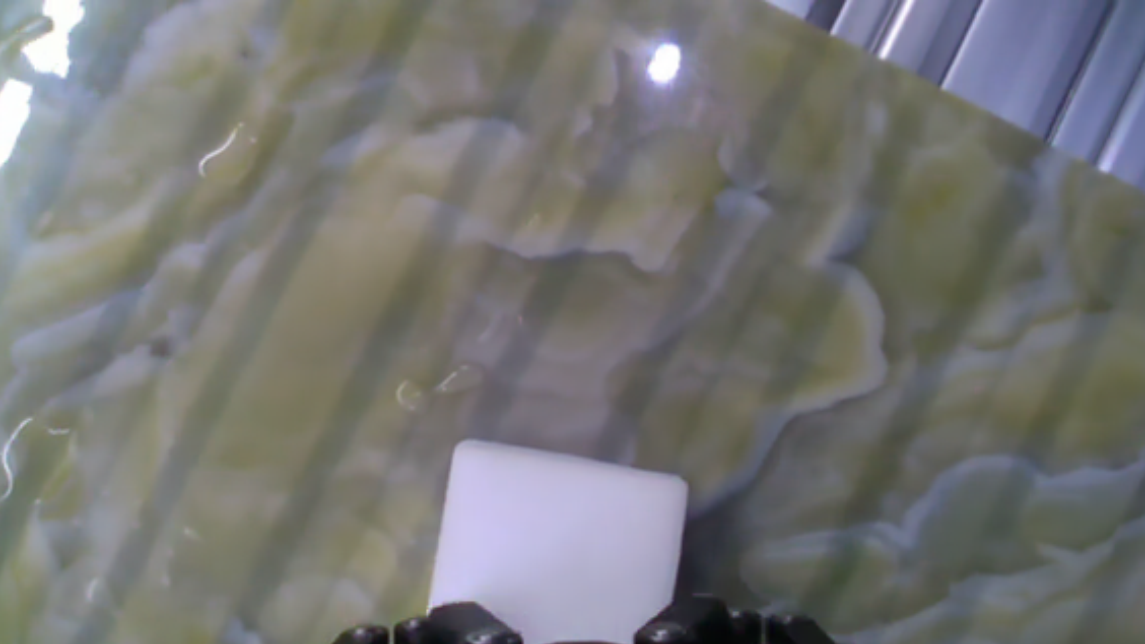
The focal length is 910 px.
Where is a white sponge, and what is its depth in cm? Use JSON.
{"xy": [563, 525], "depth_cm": 26.2}
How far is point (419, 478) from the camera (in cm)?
29.1
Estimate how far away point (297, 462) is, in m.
0.291
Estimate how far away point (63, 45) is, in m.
0.296
